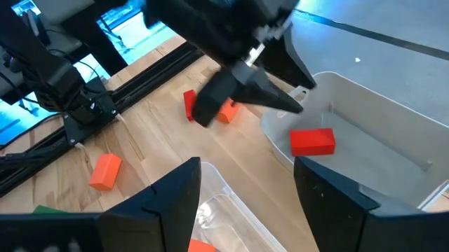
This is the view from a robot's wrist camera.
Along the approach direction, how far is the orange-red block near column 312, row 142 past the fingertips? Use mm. around 200 mm
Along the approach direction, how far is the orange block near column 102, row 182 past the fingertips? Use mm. around 240 mm
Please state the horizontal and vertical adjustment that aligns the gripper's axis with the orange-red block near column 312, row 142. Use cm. right: 10.8 cm, down: 7.9 cm
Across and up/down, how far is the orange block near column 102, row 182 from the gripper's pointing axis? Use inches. left: 9.1 in, down: 6.9 in
